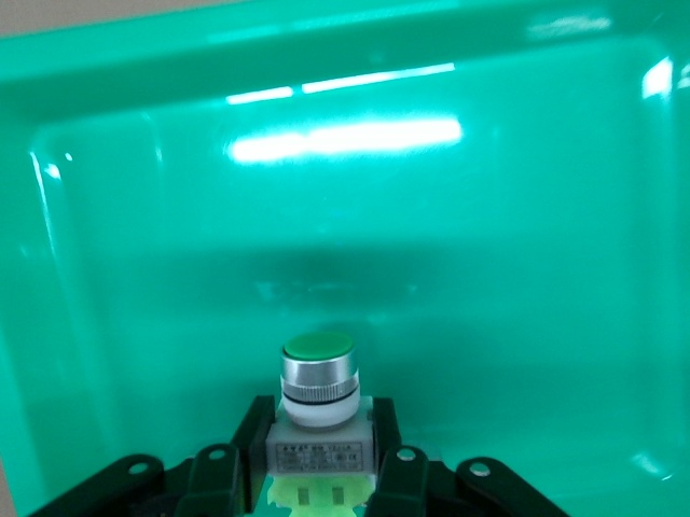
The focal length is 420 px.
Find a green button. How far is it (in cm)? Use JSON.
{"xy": [317, 345], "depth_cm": 14.9}
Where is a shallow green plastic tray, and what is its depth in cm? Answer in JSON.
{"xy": [446, 182], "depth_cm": 18.9}
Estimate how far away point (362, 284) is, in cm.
19.5
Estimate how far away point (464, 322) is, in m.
0.198
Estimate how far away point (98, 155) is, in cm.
18.5
